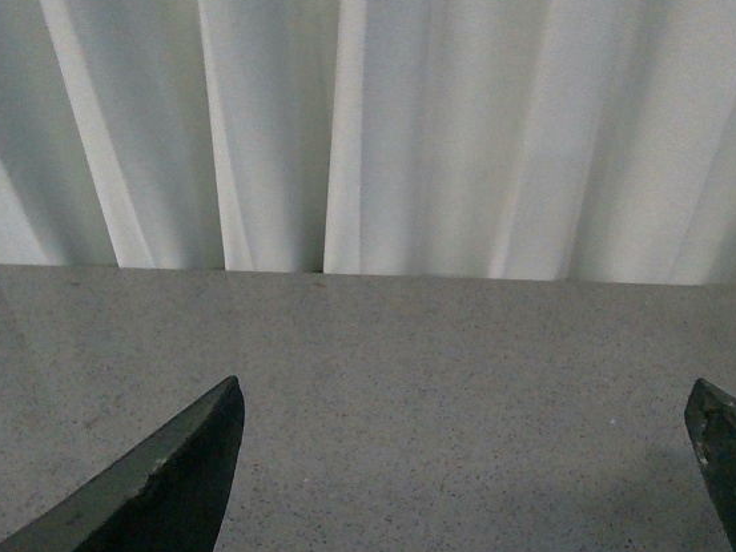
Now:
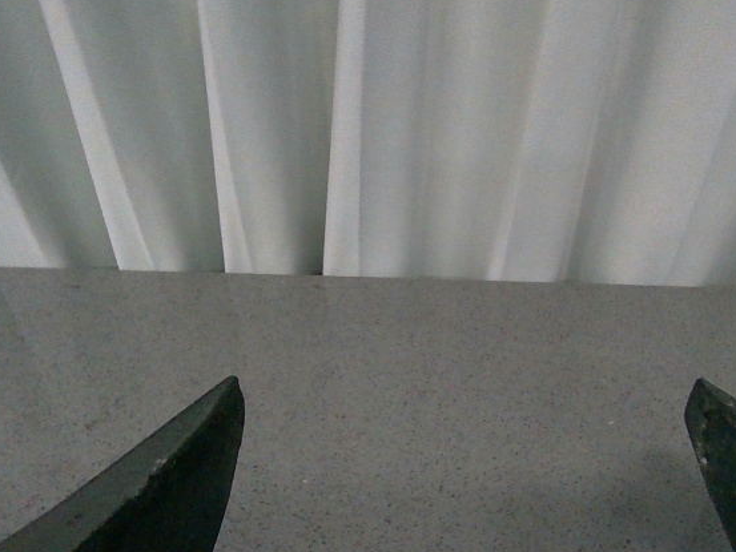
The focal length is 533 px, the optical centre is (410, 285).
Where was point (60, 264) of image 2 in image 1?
[60, 261]
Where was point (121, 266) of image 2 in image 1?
[121, 264]
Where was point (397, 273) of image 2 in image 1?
[398, 271]
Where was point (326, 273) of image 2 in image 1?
[327, 271]
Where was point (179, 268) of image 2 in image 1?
[179, 265]
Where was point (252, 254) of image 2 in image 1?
[252, 252]
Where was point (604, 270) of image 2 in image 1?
[606, 269]
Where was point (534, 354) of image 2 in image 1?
[535, 353]
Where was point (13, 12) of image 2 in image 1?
[13, 8]
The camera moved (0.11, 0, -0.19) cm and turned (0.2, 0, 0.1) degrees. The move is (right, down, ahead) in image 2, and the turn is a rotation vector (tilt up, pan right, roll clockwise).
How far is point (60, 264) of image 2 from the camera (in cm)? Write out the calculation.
In image 1: (60, 261)
Lens distortion: small
With the camera's turn undone = (60, 261) rotated by (-0.2, 0, -0.1) degrees = (60, 263)
Parallax in y = 263 - 264 = -1 px, too small to triangulate
Depth by eye: about 68.1 cm
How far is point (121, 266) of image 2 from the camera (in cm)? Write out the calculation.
In image 1: (121, 264)
Lens distortion: small
With the camera's turn undone = (121, 264) rotated by (-0.2, 0, -0.1) degrees = (121, 266)
Parallax in x = 121 - 121 = 0 px, too small to triangulate
Depth by eye: about 68.0 cm
